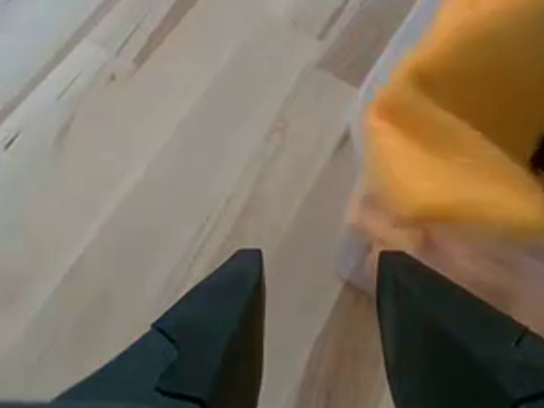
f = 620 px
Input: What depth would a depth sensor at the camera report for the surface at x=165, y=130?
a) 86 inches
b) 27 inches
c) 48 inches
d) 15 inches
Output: d)
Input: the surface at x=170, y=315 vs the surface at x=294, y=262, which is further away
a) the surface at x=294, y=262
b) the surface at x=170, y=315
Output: a)
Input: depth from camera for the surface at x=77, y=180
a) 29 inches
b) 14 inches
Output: b)
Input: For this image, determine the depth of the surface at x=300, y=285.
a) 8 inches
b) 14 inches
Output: b)
